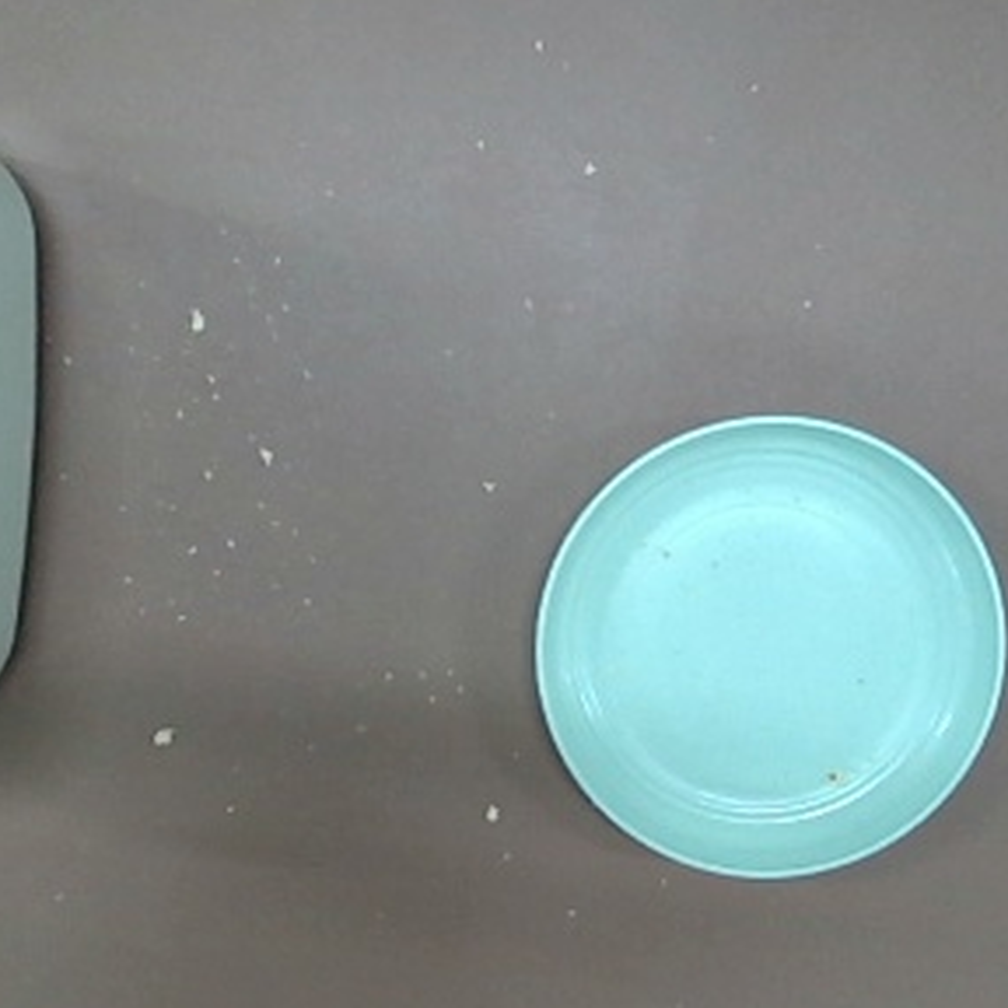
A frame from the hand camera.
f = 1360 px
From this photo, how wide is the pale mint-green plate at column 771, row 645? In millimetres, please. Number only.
198
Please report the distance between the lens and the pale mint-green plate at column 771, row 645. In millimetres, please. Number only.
589
